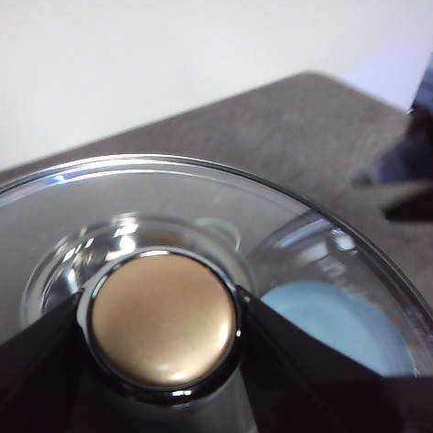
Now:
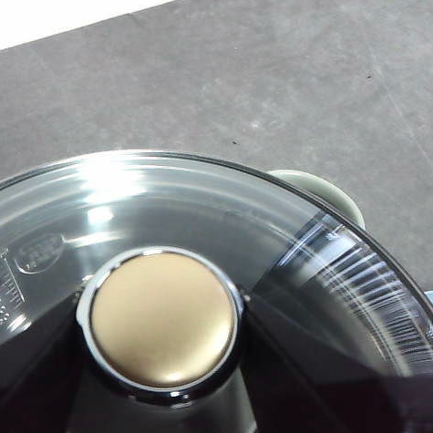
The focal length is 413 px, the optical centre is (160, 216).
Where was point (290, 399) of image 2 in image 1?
on the gripper
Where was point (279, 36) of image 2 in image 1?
[238, 139]
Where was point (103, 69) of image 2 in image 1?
hidden
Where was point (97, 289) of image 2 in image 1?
moved
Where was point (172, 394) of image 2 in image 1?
moved
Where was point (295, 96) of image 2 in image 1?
hidden
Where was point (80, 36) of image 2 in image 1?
[112, 141]
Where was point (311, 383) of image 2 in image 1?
on the gripper
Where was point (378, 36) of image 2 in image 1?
[305, 136]
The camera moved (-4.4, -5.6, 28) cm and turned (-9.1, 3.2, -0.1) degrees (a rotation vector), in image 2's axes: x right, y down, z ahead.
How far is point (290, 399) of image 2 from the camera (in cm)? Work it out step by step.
Match in image 1: it moves with the camera, so can't triangulate
Depth ≈ 8.5 cm
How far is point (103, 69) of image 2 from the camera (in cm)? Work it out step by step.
Match in image 1: hidden, so can't triangulate
Depth ≈ 50.6 cm
